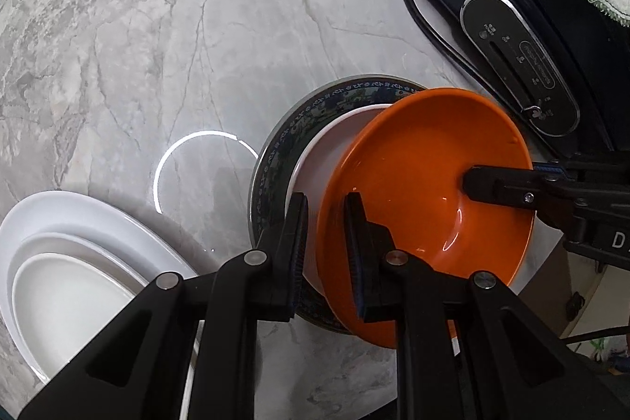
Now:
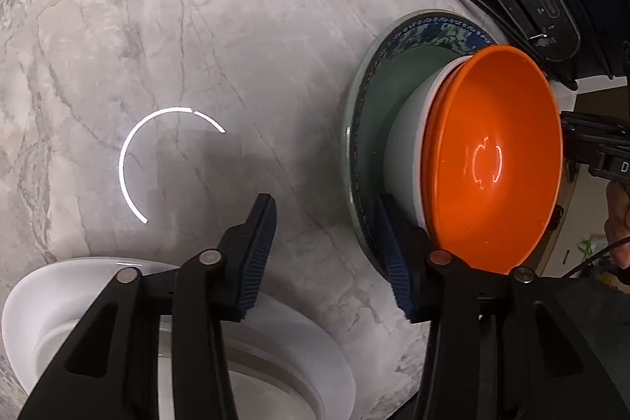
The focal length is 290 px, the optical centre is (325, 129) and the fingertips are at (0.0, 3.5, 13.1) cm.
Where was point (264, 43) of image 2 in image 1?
[248, 84]
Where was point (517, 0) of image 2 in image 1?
[511, 69]
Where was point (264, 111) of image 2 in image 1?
[235, 134]
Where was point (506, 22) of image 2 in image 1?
[497, 91]
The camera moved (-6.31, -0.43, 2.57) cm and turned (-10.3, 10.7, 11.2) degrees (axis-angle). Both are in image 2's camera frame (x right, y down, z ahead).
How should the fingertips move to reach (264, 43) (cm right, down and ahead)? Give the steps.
Same point in image 1: (248, 84)
Lens distortion: small
Without the rotation = (248, 84) rotated by (10.3, -10.7, -11.2) degrees = (168, 47)
Shift in x = 168 − 264 = -96 px
Pixels from centre = 168 − 325 = -157 px
Depth = (focal length × move right − pixels from centre × move ahead) ÷ shift = (290 × (-6.31) − (-157) × 2.57) ÷ (-96) = (-1829.9 − (-403.49)) ÷ (-96) = -1426.41 ÷ (-96) = 14.9 cm
Right of the camera ≈ -3.3 cm
Down from the camera ≈ -4.6 cm
From the fingertips = (right, down, depth) − fingertips = (-3.3, -4.6, 14.9) − (0.0, 3.5, 13.1) = (-3.3, -8.1, 1.8) cm
If I closed now, would that point be between the fingertips? no
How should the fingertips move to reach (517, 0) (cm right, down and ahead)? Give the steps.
Same point in image 1: (511, 69)
Lens distortion: too large to triangulate
Estimated depth ≈ 19.2 cm
Right of the camera ≈ 16.7 cm
Down from the camera ≈ -11.2 cm
From the fingertips = (right, down, depth) − fingertips = (16.7, -11.2, 19.2) − (0.0, 3.5, 13.1) = (16.7, -14.7, 6.1) cm
If I closed now, would that point be between the fingertips? no
